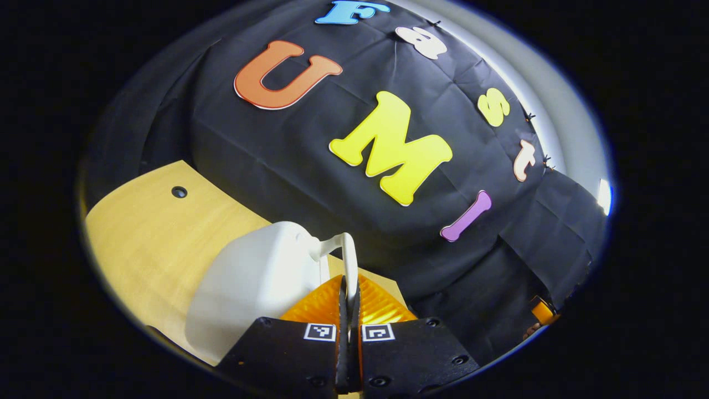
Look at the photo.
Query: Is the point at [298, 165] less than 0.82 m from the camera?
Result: yes
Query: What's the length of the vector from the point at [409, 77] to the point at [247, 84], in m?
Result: 0.511 m
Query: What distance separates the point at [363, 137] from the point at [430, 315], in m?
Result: 1.036 m
